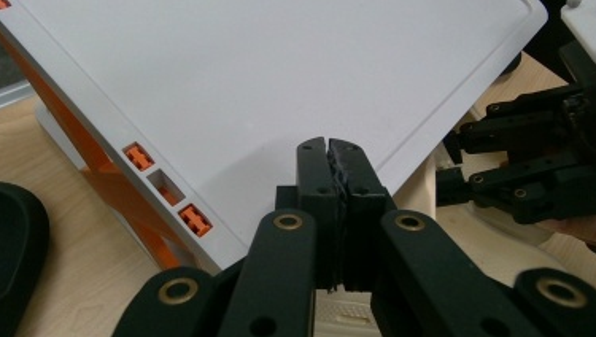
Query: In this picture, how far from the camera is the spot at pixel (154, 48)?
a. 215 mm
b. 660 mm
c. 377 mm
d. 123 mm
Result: d
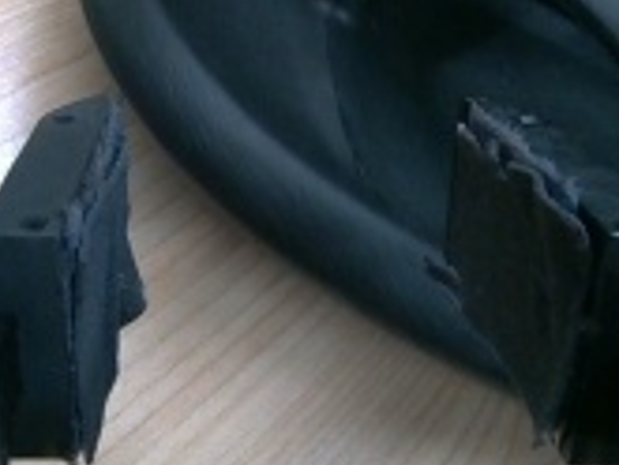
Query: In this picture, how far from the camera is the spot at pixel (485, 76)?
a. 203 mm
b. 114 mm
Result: a
